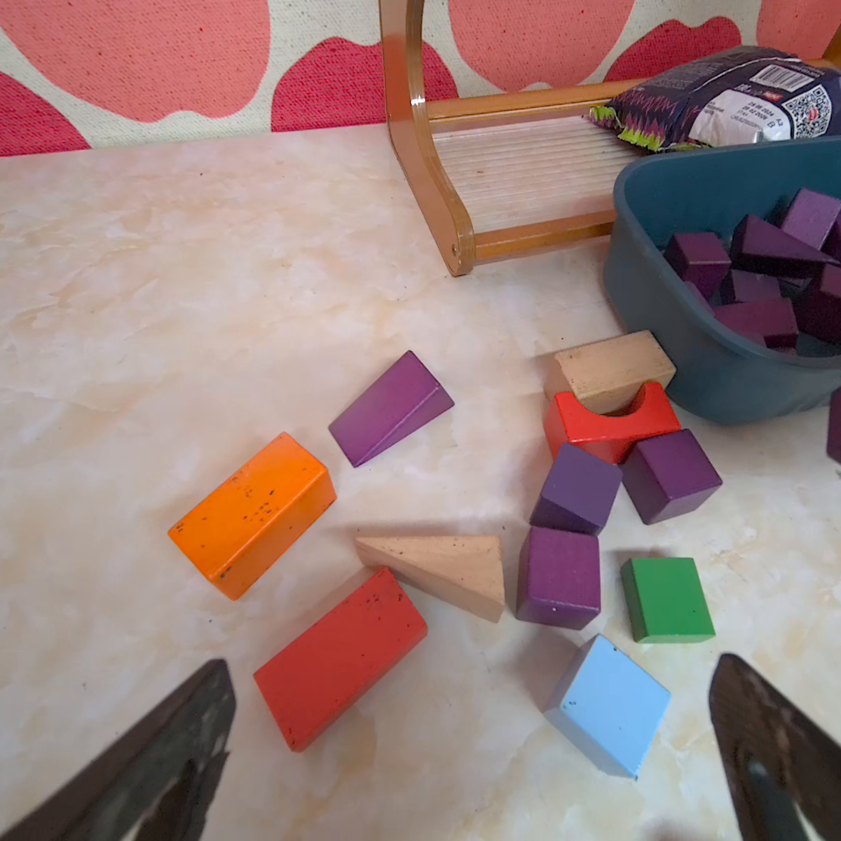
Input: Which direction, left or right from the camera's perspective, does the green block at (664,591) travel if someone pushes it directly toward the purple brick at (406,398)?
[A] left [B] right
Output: A
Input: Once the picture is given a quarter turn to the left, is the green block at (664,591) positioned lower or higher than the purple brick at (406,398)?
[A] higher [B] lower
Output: A
